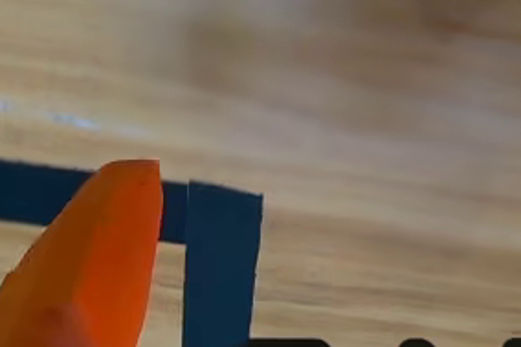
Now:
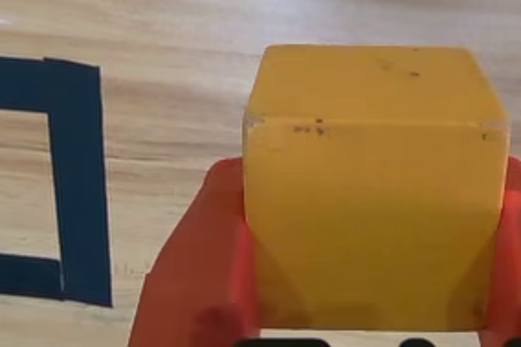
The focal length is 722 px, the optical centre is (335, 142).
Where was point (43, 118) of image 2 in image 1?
[179, 250]
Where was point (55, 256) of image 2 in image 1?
out of view
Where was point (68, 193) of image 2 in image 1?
[200, 336]
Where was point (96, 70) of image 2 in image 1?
[257, 199]
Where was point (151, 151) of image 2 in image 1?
[315, 295]
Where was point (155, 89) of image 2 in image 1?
[332, 224]
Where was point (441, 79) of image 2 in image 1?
out of view
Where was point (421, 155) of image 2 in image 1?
out of view
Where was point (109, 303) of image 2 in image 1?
out of view
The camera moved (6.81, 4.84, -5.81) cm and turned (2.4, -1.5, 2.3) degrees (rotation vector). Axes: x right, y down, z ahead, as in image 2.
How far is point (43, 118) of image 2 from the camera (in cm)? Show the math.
Match in image 1: (179, 250)
Lens distortion: small
Corrected for the turn = (179, 250) rotated by (-2.4, 1.5, -2.3) degrees = (203, 286)
Parallax in y = 286 - 118 = 168 px
Pixels from centre = 286 - 142 = 144 px
Depth = (focal length × move down - pixels from centre × move ahead) / parallax = (722 × 4.84 - 144 × (-5.81)) / 168 = (3494.48 - (-836.64)) / 168 = 4331.12 / 168 = 25.8 cm
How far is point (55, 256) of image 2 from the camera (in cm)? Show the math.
Match in image 1: out of view, so can't triangulate
Depth ≈ 28.1 cm
